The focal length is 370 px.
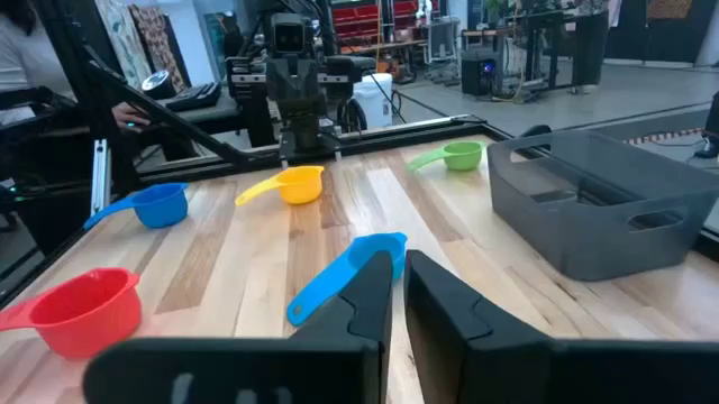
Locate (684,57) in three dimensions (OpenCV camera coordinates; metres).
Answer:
(3.735, -1.725, 4.199)

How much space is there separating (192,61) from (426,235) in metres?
4.79

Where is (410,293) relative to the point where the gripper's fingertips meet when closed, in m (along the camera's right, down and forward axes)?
(0.002, 0.005, -0.011)

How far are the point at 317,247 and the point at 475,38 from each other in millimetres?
5016

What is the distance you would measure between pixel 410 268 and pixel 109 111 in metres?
0.75

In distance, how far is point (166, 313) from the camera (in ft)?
1.19

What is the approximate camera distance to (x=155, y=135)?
100.9 centimetres

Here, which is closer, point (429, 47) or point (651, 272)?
point (651, 272)

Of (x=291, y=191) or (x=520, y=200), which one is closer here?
(x=520, y=200)

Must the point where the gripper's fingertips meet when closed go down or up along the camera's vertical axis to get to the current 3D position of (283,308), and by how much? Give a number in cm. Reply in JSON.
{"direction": "down", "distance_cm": 8.0}

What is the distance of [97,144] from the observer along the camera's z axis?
2.139 feet

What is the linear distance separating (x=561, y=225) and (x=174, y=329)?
1.212 ft

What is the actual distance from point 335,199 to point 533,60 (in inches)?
189.93

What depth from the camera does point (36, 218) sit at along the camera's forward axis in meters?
0.70

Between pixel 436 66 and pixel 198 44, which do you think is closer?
pixel 198 44

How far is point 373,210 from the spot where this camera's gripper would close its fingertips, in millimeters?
404

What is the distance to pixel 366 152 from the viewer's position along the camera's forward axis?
75.3 centimetres

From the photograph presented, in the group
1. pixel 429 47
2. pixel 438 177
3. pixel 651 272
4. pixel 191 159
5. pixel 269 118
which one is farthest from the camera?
pixel 429 47

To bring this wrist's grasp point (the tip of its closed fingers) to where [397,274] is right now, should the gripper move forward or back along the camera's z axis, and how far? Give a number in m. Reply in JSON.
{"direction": "forward", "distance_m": 0.244}

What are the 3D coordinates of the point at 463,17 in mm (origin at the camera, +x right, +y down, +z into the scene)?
(1270, -2403, 4613)

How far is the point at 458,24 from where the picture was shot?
4.66 m

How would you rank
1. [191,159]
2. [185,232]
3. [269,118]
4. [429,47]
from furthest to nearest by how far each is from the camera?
1. [429,47]
2. [269,118]
3. [191,159]
4. [185,232]

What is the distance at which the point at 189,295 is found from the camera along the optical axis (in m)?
0.39

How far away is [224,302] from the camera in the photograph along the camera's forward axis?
368 millimetres

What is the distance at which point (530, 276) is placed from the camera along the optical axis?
1.139 ft

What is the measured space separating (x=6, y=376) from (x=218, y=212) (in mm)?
300

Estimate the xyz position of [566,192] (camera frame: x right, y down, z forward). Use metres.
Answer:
(0.274, -0.018, 0.488)
